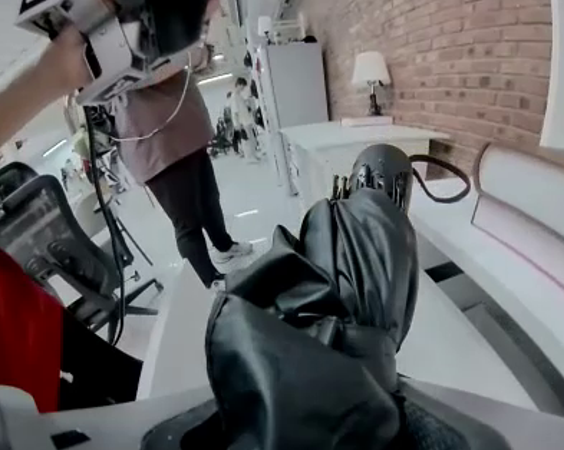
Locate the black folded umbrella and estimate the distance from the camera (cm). (343,294), 9.8 cm
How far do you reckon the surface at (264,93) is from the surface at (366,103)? 98.0 cm.
